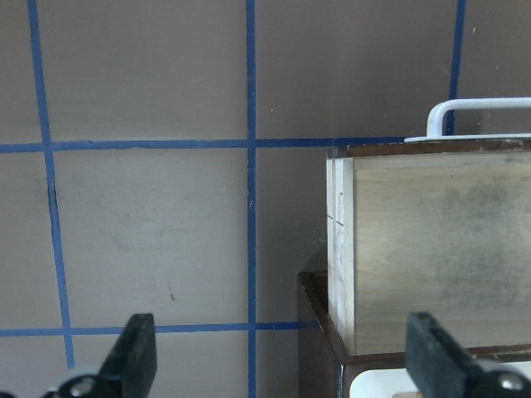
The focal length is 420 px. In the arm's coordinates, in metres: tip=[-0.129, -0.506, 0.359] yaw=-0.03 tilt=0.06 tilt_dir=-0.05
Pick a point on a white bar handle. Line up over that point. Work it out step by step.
White bar handle: at (490, 103)
Where the gripper would land: (249, 186)
Gap right in the image: about 0.200 m
Gap up in the image: about 0.086 m
Image right, in the arm's axes = (cos(yaw), sin(yaw)) = (cos(-0.03), sin(-0.03)) = (1.000, -0.030)
Image up, in the arm's axes = (-sin(yaw), cos(yaw)) = (0.030, 1.000)
Move = gap right * image right + gap up * image up = 0.200 * (1.000, -0.030) + 0.086 * (0.030, 1.000) = (0.203, 0.080) m
Goal = tip + move = (-0.129, -0.506) + (0.203, 0.080) = (0.074, -0.426) m
Distance to move = sqrt(0.203^2 + 0.080^2) = 0.218 m
Lined up already (within 0.02 m)? 0.218 >= 0.02, so no
